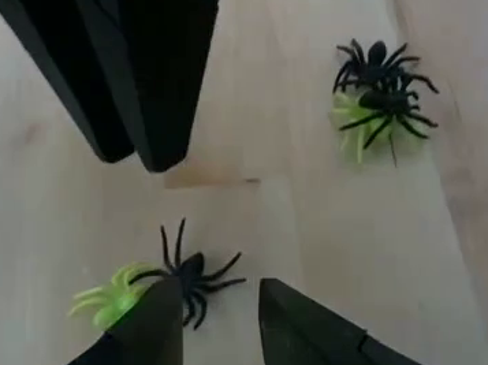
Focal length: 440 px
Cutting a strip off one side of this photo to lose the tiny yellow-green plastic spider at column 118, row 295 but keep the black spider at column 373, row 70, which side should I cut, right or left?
Left
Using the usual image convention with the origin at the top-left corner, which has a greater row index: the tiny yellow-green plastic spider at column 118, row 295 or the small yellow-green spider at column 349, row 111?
The tiny yellow-green plastic spider
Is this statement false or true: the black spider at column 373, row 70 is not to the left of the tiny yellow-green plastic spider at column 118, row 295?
True
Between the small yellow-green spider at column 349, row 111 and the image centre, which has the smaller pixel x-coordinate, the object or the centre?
The centre
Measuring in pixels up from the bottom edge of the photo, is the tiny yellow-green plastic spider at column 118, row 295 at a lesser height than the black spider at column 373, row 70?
Yes
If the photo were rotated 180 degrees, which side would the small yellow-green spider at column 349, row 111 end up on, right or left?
Left
